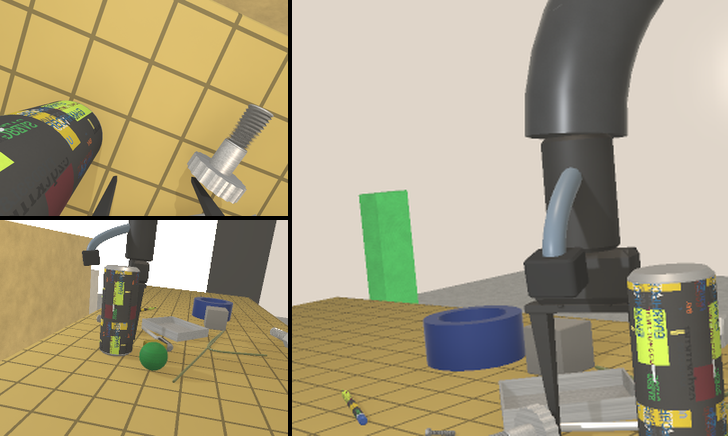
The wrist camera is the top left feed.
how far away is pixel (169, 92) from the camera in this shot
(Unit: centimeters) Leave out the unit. 13
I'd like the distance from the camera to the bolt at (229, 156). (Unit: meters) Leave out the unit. 0.11
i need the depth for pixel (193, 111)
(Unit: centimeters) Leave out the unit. 13
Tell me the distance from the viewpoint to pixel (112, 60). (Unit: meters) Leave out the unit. 0.12
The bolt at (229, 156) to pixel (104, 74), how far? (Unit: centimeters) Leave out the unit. 10
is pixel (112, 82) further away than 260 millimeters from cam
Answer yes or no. no
